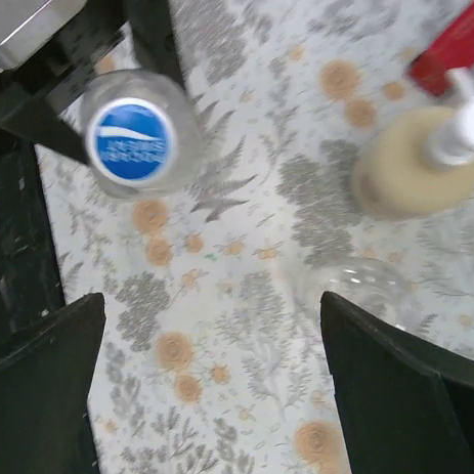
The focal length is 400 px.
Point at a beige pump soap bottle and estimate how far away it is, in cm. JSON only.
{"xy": [427, 163], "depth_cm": 26.4}
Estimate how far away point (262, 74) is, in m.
0.414
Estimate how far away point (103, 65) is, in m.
0.438
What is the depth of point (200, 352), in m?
0.422
